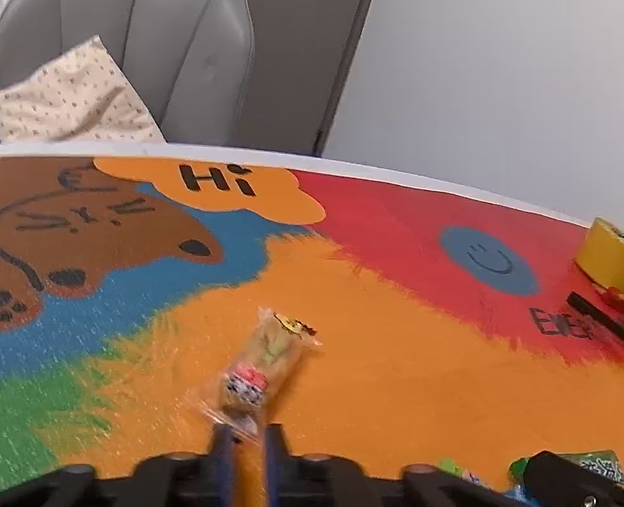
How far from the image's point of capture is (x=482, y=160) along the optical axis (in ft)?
3.862

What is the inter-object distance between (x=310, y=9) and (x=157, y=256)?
1716 millimetres

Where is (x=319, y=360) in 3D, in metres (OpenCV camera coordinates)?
(0.004, 0.049, 0.216)

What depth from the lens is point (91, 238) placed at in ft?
0.787

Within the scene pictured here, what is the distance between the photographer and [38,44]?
689 mm

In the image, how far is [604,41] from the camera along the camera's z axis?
0.806m

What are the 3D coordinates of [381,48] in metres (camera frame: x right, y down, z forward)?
(0.271, -0.757, 1.637)

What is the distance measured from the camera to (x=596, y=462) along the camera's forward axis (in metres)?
0.166

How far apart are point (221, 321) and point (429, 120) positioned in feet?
4.306

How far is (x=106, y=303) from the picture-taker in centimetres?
20.3

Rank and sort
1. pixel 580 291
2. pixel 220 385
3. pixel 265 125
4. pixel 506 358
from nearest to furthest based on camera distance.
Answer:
pixel 220 385 < pixel 506 358 < pixel 580 291 < pixel 265 125

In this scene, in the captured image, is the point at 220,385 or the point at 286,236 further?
the point at 286,236

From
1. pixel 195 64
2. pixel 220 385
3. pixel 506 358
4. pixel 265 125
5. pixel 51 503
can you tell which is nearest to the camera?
pixel 51 503

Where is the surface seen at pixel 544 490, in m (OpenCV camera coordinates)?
(0.092, 0.085, 0.150)

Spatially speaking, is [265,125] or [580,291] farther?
[265,125]

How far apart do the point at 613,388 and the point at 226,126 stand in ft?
2.285

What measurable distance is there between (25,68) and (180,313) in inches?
28.98

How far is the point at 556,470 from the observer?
0.150 m

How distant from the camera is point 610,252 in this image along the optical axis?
41.3 cm

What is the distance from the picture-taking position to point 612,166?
81.4 cm

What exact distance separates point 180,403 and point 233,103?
2.274ft

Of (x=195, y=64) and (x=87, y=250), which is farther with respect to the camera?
(x=195, y=64)

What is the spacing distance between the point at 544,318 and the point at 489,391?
0.399 feet
